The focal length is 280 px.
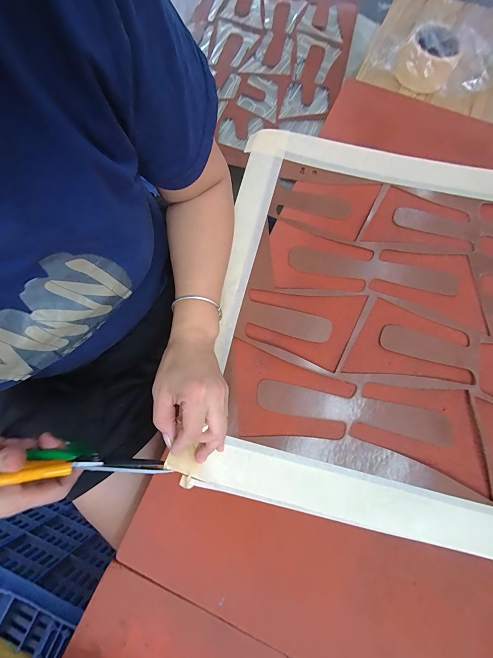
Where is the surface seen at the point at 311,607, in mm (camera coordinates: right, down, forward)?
(65, 281, 282)

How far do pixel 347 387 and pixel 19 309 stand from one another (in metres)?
0.343

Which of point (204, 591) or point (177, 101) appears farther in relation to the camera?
point (204, 591)

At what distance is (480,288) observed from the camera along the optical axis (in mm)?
384

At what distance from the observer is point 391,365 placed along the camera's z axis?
0.353 meters

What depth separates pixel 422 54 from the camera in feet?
1.529

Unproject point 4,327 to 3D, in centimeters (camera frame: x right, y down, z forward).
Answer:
(-19.3, -0.1, 22.2)

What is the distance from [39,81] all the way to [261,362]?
0.297 meters

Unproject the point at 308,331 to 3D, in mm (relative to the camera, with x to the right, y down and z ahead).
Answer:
(80, 4, 364)

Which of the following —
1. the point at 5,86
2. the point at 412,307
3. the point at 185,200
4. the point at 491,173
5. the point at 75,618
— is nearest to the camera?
the point at 5,86

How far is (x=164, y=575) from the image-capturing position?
29.0 centimetres

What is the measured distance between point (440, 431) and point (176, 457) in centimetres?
30.2

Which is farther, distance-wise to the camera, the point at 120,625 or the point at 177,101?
the point at 120,625

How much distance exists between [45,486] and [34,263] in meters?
0.208

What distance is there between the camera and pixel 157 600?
11.12 inches

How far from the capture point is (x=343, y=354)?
0.356 meters

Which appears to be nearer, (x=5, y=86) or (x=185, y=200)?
(x=5, y=86)

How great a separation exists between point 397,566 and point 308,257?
0.371m

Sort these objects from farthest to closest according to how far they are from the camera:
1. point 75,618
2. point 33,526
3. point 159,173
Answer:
point 33,526, point 75,618, point 159,173

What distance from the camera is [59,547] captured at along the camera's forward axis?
670mm

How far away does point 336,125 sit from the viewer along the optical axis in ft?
1.885

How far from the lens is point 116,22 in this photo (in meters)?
0.152

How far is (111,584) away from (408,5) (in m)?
1.083
